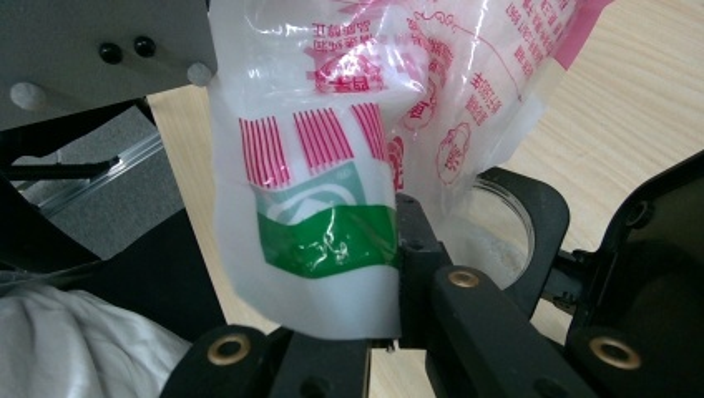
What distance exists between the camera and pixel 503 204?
165mm

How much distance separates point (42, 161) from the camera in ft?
4.547

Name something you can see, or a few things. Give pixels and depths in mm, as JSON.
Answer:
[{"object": "bag", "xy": [332, 166], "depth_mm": 70}, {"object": "dish", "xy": [507, 237], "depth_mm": 161}]

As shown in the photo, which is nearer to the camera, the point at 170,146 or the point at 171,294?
the point at 170,146

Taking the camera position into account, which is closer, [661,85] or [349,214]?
[349,214]

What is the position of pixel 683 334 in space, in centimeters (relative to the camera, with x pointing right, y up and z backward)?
(8.1, -3.3, -8.8)

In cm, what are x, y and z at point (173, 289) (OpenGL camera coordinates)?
(-19.3, -9.9, -38.9)

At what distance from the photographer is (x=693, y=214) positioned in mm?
104

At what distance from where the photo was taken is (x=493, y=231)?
0.538 ft

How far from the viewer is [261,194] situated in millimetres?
70

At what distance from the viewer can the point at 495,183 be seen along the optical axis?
0.538ft

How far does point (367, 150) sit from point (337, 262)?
0.91 inches

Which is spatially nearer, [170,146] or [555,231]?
[555,231]

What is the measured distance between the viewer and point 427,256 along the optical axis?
0.255 ft

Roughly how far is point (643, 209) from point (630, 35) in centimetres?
23.1

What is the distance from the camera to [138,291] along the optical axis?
0.390m

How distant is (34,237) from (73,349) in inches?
9.85

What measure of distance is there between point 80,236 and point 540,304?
139.9cm
